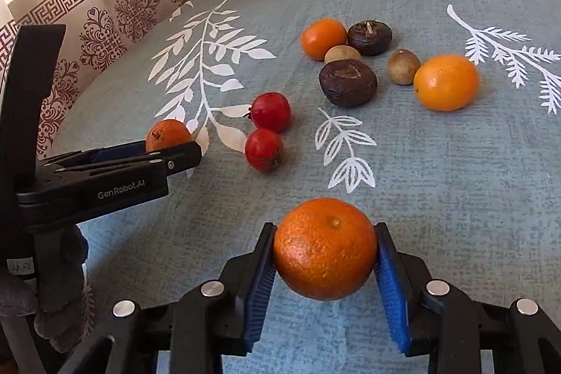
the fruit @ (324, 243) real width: 4cm.
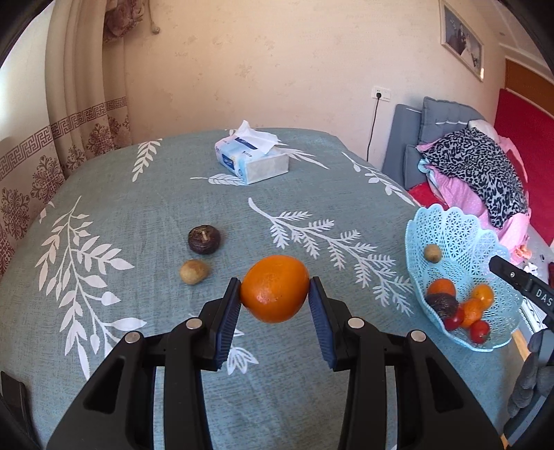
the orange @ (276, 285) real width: 3cm.
